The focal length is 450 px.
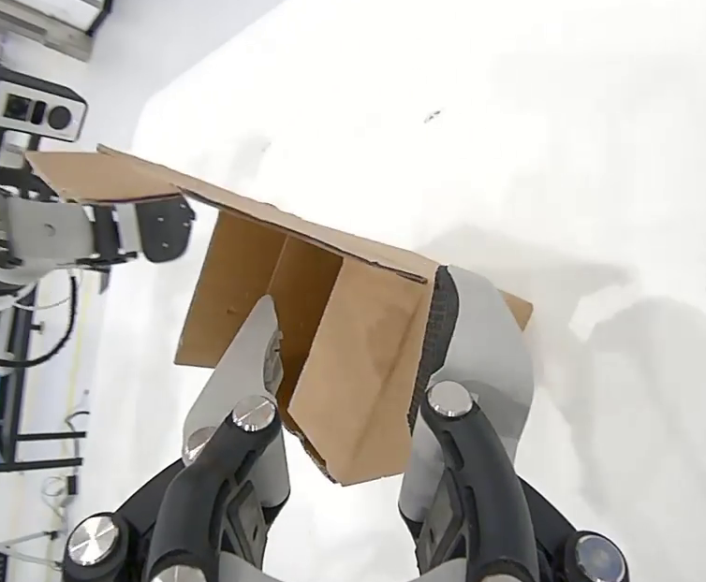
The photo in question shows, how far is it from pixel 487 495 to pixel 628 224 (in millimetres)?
146

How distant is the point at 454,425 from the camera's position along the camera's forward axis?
0.079m

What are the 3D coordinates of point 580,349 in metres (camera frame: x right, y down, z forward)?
(0.090, 0.025, 0.178)

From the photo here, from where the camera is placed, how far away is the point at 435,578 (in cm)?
6.1

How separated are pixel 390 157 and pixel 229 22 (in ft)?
7.483

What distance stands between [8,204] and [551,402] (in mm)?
310

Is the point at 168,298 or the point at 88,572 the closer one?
the point at 88,572

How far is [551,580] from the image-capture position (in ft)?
0.222

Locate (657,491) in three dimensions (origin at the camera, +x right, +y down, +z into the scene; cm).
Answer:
(10.6, 7.2, 15.2)

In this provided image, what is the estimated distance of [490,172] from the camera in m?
0.222

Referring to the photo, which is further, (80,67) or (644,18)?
(80,67)

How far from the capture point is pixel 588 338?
0.177 meters

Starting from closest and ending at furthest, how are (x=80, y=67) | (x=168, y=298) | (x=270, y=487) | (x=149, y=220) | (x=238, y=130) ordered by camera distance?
(x=270, y=487) → (x=149, y=220) → (x=238, y=130) → (x=168, y=298) → (x=80, y=67)

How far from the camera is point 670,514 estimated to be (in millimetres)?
147

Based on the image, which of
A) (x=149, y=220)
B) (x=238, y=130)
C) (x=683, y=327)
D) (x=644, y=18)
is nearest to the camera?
(x=683, y=327)

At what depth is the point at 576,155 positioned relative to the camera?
0.627ft

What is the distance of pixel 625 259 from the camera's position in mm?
171

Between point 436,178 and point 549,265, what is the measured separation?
0.276 ft

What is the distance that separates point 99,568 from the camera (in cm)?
6.4

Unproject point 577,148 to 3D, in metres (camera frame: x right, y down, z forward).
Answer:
(0.094, -0.061, 0.191)

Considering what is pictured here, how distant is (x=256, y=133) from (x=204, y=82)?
0.526 ft

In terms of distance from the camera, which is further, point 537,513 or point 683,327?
point 683,327

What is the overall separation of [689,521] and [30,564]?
356.4 cm
